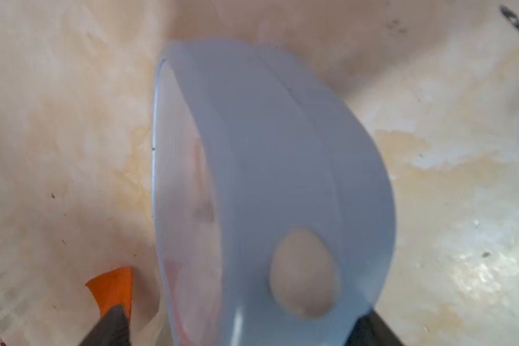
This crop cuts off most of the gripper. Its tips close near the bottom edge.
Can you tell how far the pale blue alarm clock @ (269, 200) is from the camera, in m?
Roughly 0.072 m
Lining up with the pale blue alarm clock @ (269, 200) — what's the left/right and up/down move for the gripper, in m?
Right by 0.007 m; up by 0.043 m
